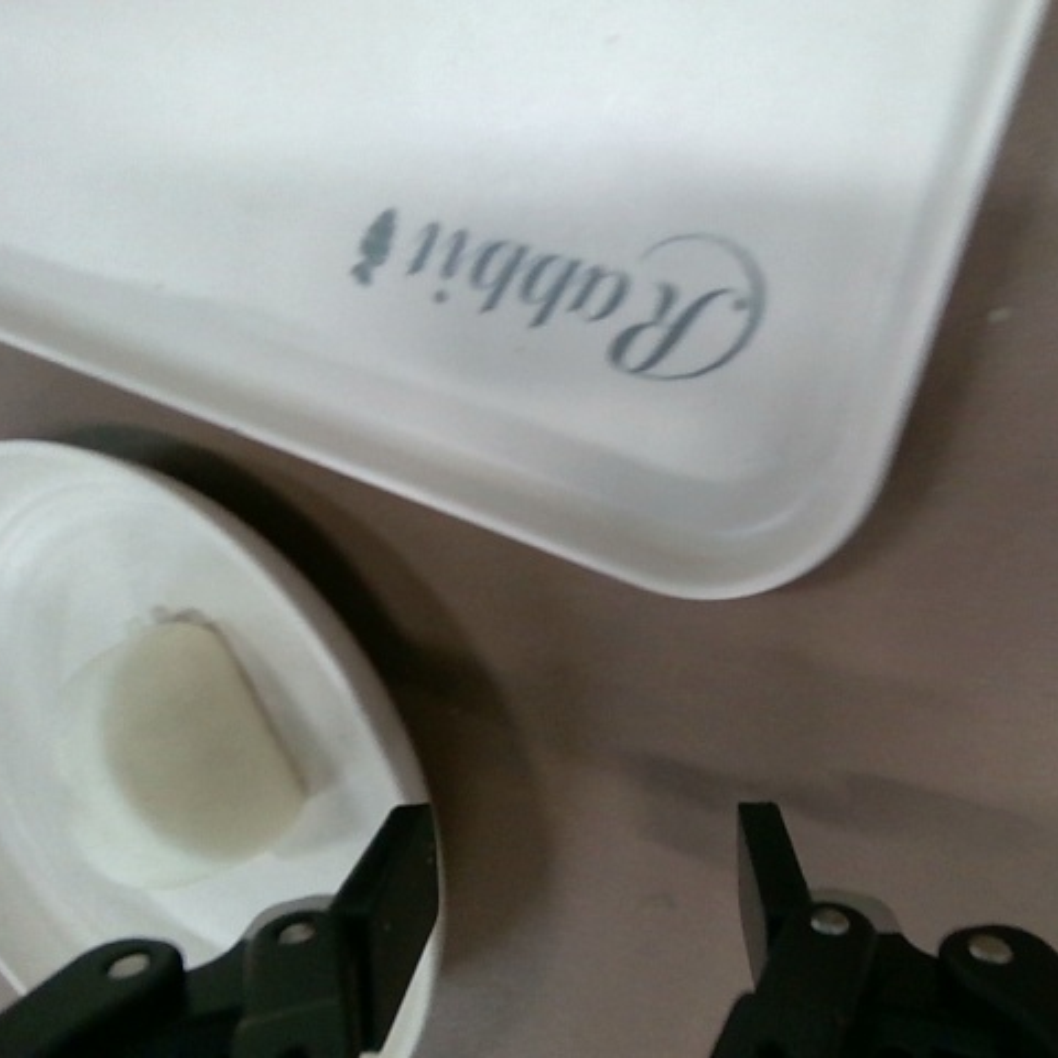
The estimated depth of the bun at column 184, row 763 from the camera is 21 cm.
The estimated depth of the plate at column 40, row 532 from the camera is 23 cm.
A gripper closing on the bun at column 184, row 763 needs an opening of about 6 cm.
